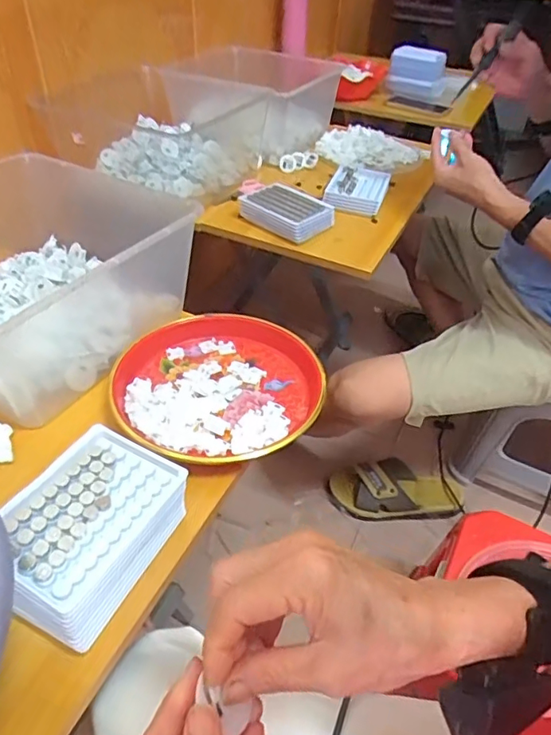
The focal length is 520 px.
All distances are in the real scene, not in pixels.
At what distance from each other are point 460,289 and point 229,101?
0.595 m

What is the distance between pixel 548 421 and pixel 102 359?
0.767 metres

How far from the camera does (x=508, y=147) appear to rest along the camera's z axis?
2.161m

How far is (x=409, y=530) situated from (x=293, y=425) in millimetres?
601

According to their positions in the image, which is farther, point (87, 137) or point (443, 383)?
point (87, 137)

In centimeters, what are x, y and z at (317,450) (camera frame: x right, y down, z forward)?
(9.2, 18.2, 114.6)

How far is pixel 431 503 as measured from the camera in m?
1.016

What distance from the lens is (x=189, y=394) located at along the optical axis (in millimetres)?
555

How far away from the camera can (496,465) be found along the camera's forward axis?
3.380ft

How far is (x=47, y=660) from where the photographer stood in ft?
1.214

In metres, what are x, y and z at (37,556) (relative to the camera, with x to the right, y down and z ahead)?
(-0.163, 0.129, 0.354)

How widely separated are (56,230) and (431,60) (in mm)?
1010

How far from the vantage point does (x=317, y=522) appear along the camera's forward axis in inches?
40.71

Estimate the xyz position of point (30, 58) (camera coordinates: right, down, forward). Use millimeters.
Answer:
(-371, -468, 787)

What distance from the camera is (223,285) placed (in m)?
1.326

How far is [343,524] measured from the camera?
40.54 inches

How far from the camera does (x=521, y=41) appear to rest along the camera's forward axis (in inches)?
29.35

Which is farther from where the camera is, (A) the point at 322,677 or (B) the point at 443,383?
(B) the point at 443,383

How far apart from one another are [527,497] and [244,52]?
1.063 meters

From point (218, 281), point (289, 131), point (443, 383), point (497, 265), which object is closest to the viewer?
point (443, 383)

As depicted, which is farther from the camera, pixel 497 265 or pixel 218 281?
pixel 218 281

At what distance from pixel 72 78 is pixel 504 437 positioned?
98.7cm

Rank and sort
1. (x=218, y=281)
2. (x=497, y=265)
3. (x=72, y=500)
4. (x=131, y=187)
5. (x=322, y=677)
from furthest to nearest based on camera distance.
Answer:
(x=218, y=281), (x=497, y=265), (x=131, y=187), (x=72, y=500), (x=322, y=677)
